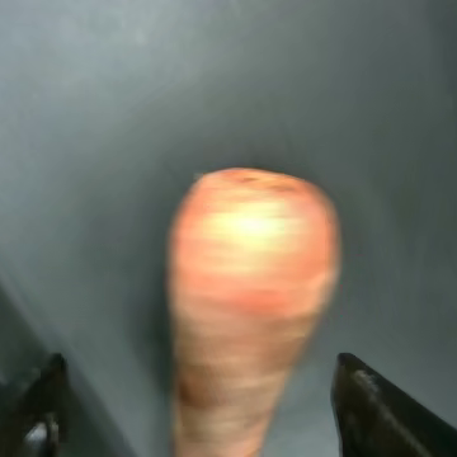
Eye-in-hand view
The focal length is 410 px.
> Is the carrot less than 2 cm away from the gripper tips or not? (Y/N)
N
